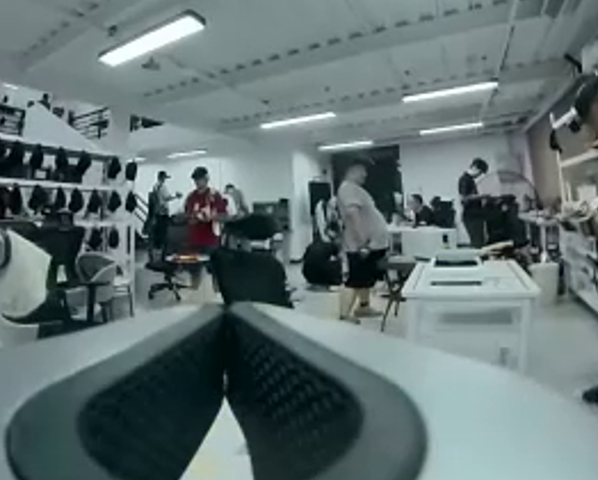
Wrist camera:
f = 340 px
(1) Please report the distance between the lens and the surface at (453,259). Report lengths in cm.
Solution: 178 cm, roughly.
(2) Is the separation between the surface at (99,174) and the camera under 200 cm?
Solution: nope
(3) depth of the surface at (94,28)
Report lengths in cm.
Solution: That's 213 cm.
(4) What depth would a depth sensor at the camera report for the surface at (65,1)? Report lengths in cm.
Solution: About 191 cm.
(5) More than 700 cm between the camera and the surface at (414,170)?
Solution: nope
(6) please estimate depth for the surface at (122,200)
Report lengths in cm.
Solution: Its depth is about 379 cm.
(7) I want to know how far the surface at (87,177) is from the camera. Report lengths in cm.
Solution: Around 361 cm.
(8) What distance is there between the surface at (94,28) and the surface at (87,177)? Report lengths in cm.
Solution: About 201 cm.
